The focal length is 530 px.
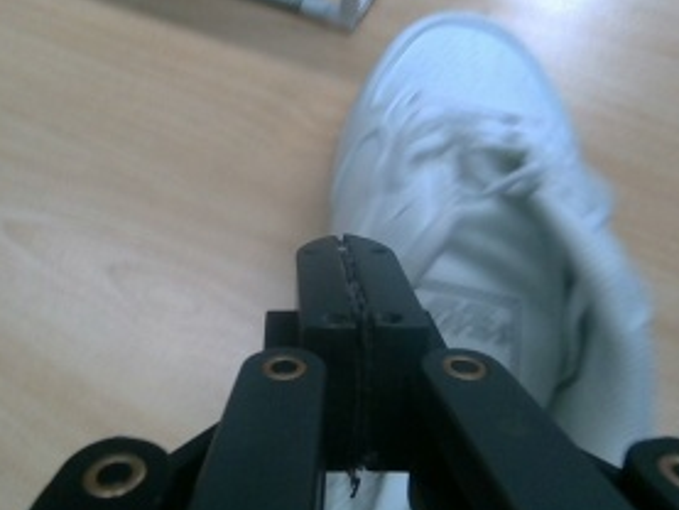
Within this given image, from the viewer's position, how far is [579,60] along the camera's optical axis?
1.062ft

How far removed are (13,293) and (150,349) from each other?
6.7cm

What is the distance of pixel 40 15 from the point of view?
30.8cm

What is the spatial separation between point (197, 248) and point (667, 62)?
29.5 centimetres

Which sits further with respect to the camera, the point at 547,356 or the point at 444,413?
the point at 547,356

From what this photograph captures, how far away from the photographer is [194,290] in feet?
0.74

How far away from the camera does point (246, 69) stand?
0.30 m

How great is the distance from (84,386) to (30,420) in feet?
0.07

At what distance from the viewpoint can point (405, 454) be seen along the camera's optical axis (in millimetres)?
80

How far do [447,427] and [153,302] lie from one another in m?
0.18

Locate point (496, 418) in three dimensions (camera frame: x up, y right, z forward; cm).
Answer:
(-1.9, 1.8, 6.4)

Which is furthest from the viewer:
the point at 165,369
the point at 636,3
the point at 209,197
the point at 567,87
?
the point at 636,3

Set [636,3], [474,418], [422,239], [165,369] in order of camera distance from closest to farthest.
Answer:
1. [474,418]
2. [422,239]
3. [165,369]
4. [636,3]

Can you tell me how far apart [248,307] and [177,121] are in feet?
0.38

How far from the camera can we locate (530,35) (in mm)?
332

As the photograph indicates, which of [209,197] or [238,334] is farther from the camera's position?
[209,197]

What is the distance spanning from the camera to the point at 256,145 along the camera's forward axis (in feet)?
0.88

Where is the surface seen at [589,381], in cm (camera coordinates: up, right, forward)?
(-3.9, 7.7, 17.2)

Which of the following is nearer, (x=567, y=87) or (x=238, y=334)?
(x=238, y=334)

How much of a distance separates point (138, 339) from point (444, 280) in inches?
4.84

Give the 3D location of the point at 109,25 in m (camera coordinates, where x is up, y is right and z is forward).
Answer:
(0.138, -0.139, 0.307)

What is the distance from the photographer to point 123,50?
29.7cm

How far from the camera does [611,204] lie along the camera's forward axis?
26.9cm
